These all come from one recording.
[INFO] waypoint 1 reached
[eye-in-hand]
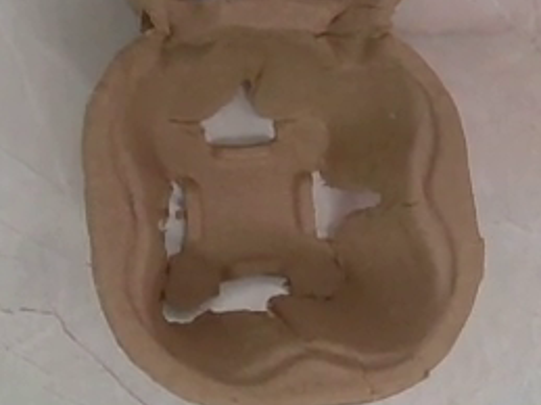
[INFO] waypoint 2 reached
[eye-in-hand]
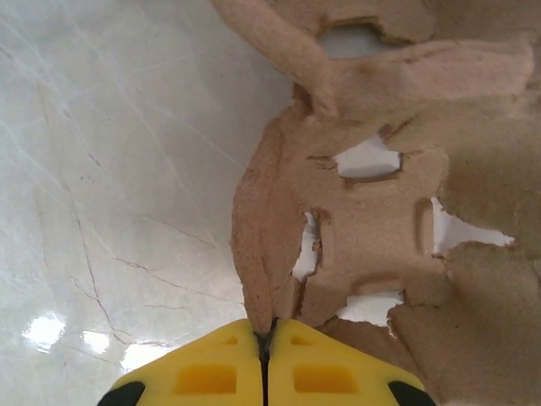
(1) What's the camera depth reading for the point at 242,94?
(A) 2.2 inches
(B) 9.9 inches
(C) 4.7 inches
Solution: (C) 4.7 inches
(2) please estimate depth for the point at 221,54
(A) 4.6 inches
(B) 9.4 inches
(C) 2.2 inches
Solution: (A) 4.6 inches
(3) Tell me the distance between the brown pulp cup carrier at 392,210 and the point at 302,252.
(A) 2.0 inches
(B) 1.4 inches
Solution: (B) 1.4 inches
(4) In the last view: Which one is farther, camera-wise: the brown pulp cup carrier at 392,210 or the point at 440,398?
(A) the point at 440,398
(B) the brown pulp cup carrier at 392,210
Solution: (B) the brown pulp cup carrier at 392,210
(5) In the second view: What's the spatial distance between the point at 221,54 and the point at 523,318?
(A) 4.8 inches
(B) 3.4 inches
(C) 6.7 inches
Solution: (A) 4.8 inches
